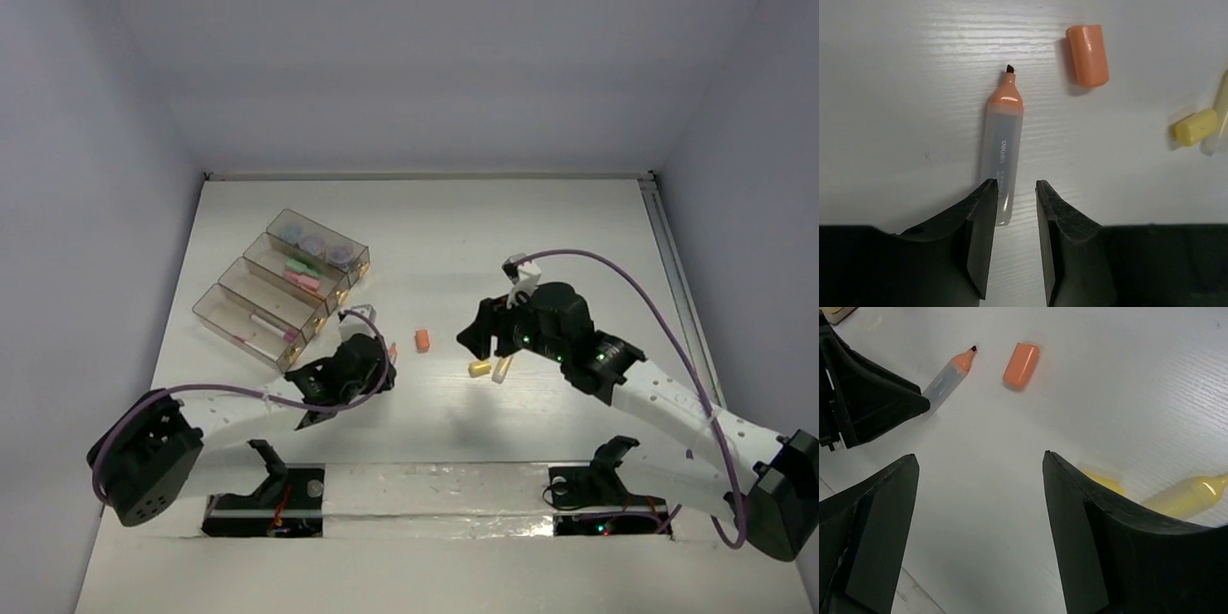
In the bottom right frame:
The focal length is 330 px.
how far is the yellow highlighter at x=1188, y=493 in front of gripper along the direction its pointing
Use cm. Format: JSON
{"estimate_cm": 2.9}
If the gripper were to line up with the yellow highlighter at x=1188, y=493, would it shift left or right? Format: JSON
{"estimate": "right"}
